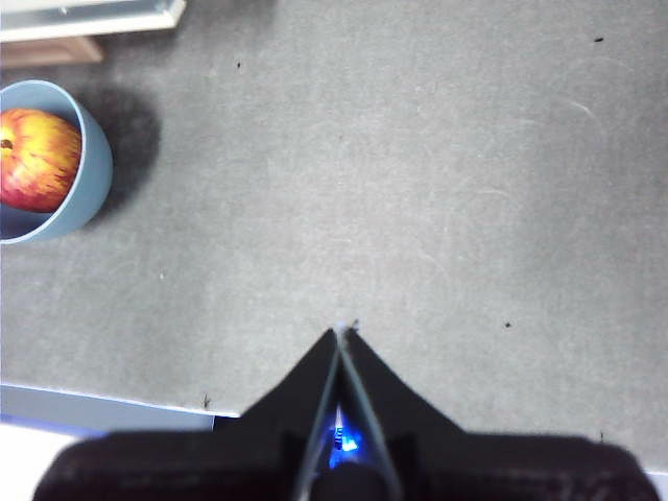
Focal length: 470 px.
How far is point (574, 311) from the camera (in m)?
0.28
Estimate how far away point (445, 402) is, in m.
0.29
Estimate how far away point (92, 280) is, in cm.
37.0
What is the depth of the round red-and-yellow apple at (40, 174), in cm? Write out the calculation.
Actual size: about 7.1 cm
Edge pixels: (40, 111), (40, 211)
Size in the image = 211 - 111 = 100 px
Distance = focal length * actual size / size in the image = 470 * 7.1 / 100 = 33.4 cm
